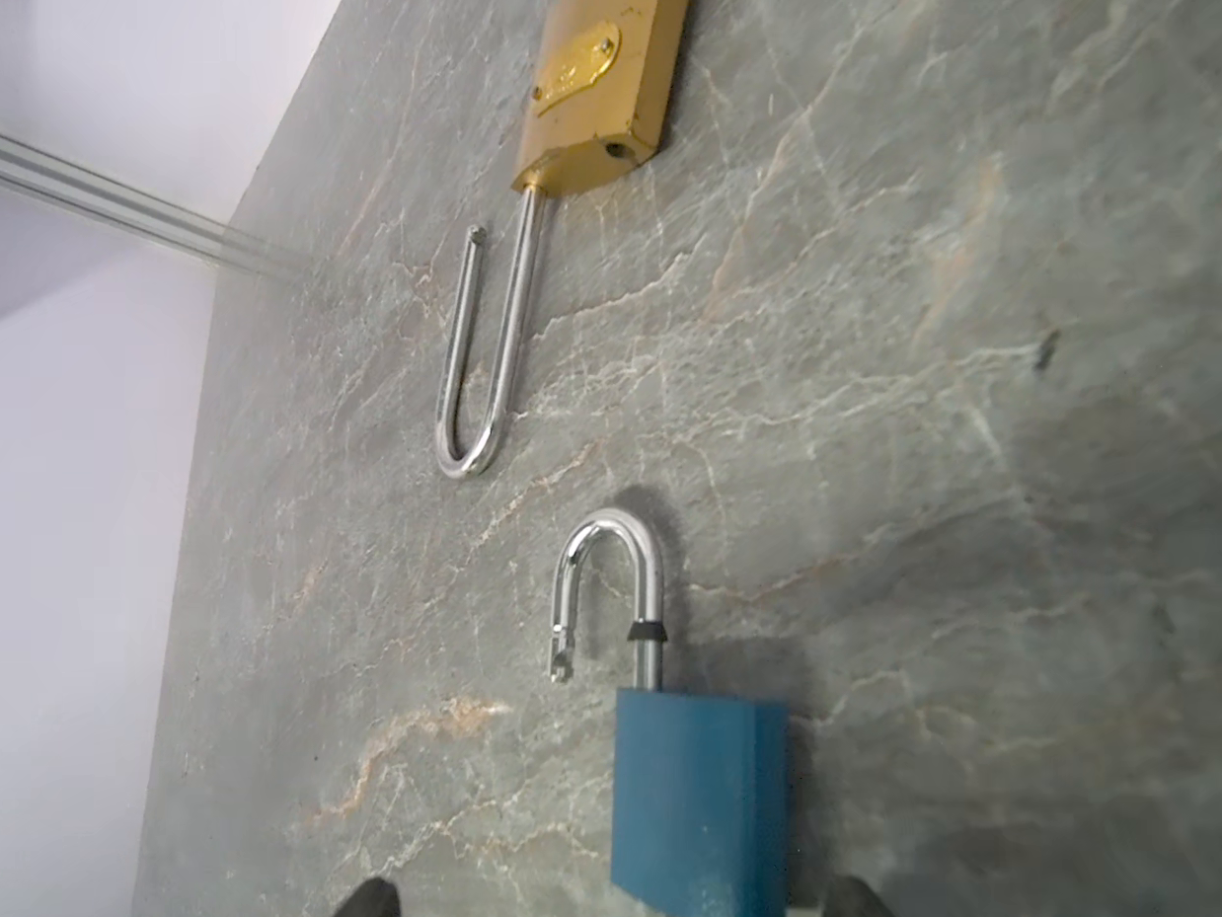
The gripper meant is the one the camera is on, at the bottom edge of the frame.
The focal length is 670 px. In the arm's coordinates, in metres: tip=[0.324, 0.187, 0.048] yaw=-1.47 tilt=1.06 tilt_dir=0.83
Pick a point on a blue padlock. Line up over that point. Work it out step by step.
Blue padlock: pixel (701, 774)
Where the gripper would land: (703, 890)
Error right in the picture ≈ 0.001 m
Error up in the picture ≈ 0.016 m
Picture right, in the arm's axes = (cos(yaw), sin(yaw)) = (cos(-1.47), sin(-1.47)) = (0.101, -0.995)
Picture up, in the arm's axes = (-sin(yaw), cos(yaw)) = (0.995, 0.101)
Move = error right × picture right + error up × picture up = 0.001 × (0.101, -0.995) + 0.016 × (0.995, 0.101) = (0.016, 0.001) m
Target = tip + move = (0.324, 0.187) + (0.016, 0.001) = (0.340, 0.188) m
Distance to move = √(0.016² + 0.001²) = 0.016 m
Lined up already (within 0.02 m)? 0.016 < 0.02, so yes
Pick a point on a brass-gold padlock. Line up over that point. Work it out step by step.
Brass-gold padlock: pixel (615, 22)
Where the gripper would land: (703, 890)
Error right in the picture ≈ -0.015 m
Error up in the picture ≈ 0.174 m
Picture right, in the arm's axes = (cos(yaw), sin(yaw)) = (cos(-1.47), sin(-1.47)) = (0.101, -0.995)
Picture up, in the arm's axes = (-sin(yaw), cos(yaw)) = (0.995, 0.101)
Move = error right × picture right + error up × picture up = -0.015 × (0.101, -0.995) + 0.174 × (0.995, 0.101) = (0.172, 0.032) m
Target = tip + move = (0.324, 0.187) + (0.172, 0.032) = (0.496, 0.219) m
Distance to move = √(0.172² + 0.032²) = 0.175 m
Lined up already (within 0.02 m)? 0.175 ≥ 0.02, so no
